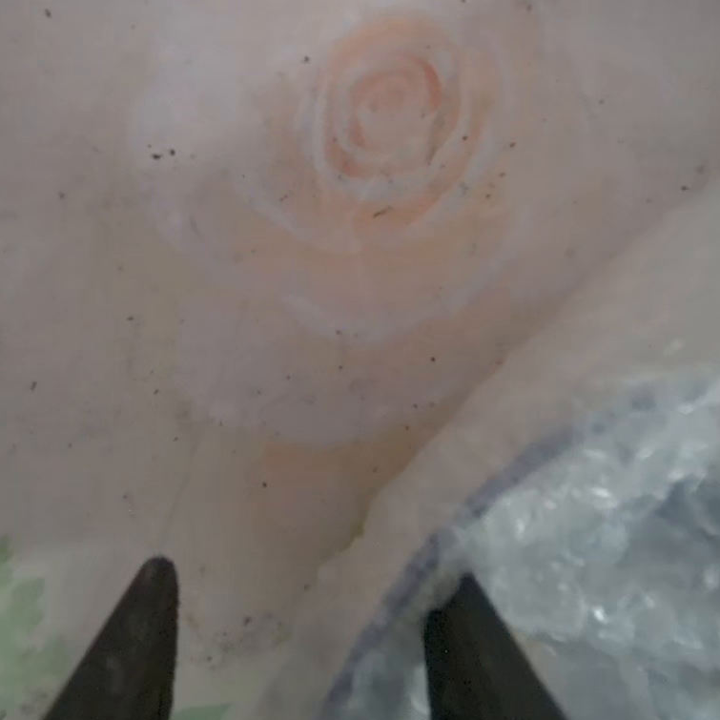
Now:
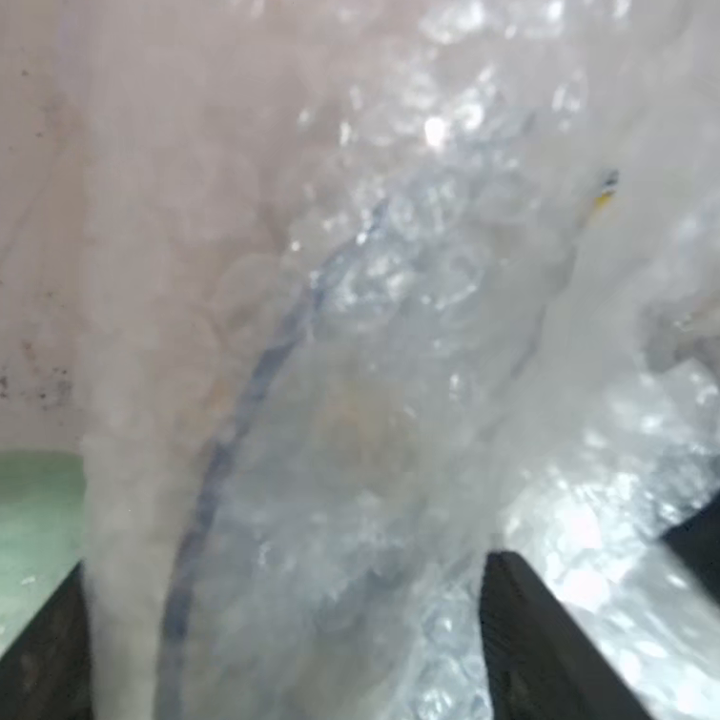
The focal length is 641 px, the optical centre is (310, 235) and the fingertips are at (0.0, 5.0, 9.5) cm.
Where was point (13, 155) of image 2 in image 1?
[156, 462]
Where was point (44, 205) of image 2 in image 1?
[186, 498]
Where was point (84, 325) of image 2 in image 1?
[235, 591]
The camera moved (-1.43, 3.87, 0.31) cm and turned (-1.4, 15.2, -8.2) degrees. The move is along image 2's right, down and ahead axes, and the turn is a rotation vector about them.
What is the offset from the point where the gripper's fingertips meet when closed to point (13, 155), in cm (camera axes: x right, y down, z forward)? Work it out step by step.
Match in image 1: (156, 462)
Lens distortion: small, but non-square pixels can throw off triangulation
Depth by eye ≈ 9.5 cm
Right of the camera = (x − centre x) × depth / focal length = (13 − 310) × 9.5 / 641 = -4.4 cm
Down from the camera = (y − centre y) × depth / focal length = (155 − 235) × 9.5 / 641 = -1.2 cm
Offset = (right, down, depth) − fingertips = (-4.4, -1.2, 9.5) − (0.0, 5.0, 9.5) = (-4.4, -6.2, 0.0) cm
Would closing now pinch that exact spot? no
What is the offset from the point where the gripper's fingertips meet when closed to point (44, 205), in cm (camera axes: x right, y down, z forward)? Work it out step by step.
Match in image 1: (186, 498)
Lens distortion: small
Without the rotation = (186, 498) rotated by (1.4, -15.2, 8.2) degrees = (-42, 470)
Parallax in y = 470 − 205 = 265 px
Pixels from centre = 470 − 235 = 235 px
Depth = (focal length × move down − pixels from centre × move ahead) / parallax = (641 × 3.87 − 235 × 0.31) / 265 = (2480.67 − 72.85) / 265 = 2407.82 / 265 = 9.1 cm
Right of the camera = (x − centre x) × depth / focal length = (44 − 310) × 9.1 / 641 = -3.8 cm
Down from the camera = (y − centre y) × depth / focal length = (205 − 235) × 9.1 / 641 = -0.4 cm
Offset = (right, down, depth) − fingertips = (-3.8, -0.4, 9.1) − (0.0, 5.0, 9.5) = (-3.8, -5.4, -0.4) cm
Would closing now pinch that exact spot? no
